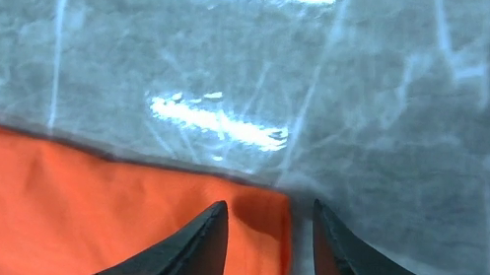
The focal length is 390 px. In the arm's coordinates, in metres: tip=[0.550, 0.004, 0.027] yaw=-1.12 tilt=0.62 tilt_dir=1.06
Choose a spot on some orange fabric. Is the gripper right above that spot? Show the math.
Orange fabric: pixel (52, 214)
Going straight down, the gripper lands at: (275, 203)
Error right in the image: about -0.131 m
Error up in the image: about -0.031 m
Image right, in the arm's axes = (cos(yaw), sin(yaw)) = (cos(-1.12), sin(-1.12)) = (0.436, -0.900)
Image up, in the arm's axes = (-sin(yaw), cos(yaw)) = (0.900, 0.436)
Move = error right * image right + error up * image up = -0.131 * (0.436, -0.900) + (-0.031) * (0.900, 0.436) = (-0.085, 0.104) m
Goal = tip + move = (0.550, 0.004) + (-0.085, 0.104) = (0.465, 0.108) m
Length of the move = sqrt((-0.085)^2 + 0.104^2) = 0.134 m
Lined up (within 0.02 m)? 0.134 >= 0.02, so no
